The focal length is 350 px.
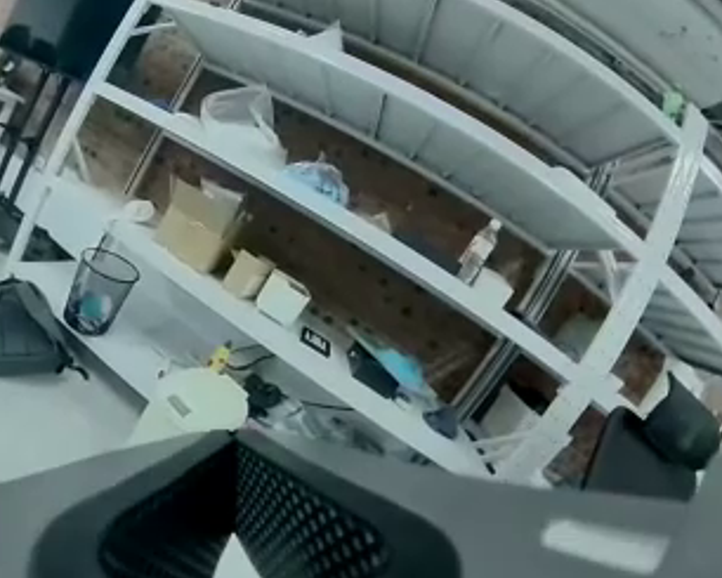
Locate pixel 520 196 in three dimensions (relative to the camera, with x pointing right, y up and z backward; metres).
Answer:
(0.565, 0.302, -1.268)

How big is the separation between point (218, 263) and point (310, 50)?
29.03 inches

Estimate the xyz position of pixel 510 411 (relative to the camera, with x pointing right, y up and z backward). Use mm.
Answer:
(643, -506, -1546)

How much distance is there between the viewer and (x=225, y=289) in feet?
3.560

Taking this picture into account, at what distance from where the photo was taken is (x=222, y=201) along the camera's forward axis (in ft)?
3.219

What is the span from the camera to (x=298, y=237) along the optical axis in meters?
1.593

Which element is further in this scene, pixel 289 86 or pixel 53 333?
pixel 289 86

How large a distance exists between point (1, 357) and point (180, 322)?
2.866 feet

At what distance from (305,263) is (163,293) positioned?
0.715m

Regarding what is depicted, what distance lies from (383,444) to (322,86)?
149.4cm

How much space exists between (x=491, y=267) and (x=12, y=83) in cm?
298.2

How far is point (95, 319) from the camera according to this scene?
0.986 m

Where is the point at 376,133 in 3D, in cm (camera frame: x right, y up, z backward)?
(9.0, 62.8, -142.2)

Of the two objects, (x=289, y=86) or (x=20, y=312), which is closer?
(x=20, y=312)

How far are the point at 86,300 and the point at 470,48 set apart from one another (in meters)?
1.671

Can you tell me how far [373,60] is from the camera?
1.482 m

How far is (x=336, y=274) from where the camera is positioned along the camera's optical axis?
162.3 centimetres

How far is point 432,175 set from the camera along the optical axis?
1.538m

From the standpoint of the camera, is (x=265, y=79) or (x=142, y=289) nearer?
(x=265, y=79)

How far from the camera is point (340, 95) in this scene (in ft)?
3.940

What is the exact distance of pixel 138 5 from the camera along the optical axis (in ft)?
2.830
